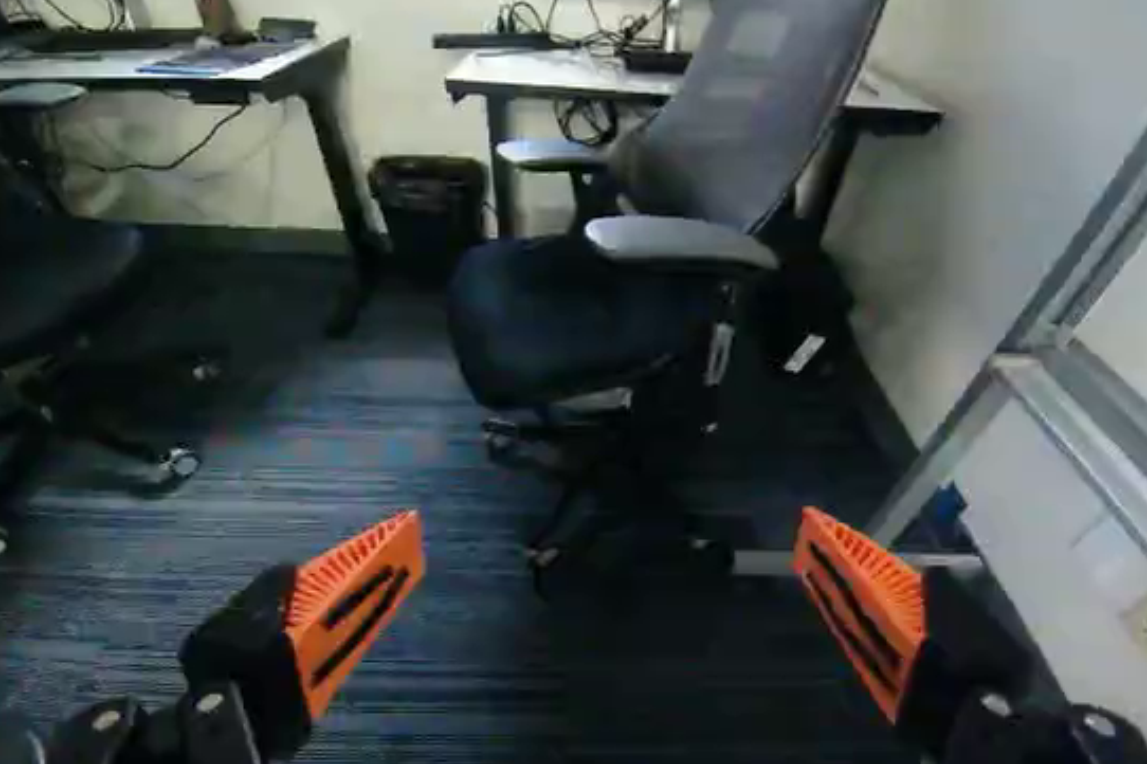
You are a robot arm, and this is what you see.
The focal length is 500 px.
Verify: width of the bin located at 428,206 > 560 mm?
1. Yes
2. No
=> 2
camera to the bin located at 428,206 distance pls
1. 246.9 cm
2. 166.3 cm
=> 2
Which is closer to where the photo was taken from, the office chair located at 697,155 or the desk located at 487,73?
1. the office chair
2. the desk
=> 1
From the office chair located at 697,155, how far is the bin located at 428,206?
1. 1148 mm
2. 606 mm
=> 1
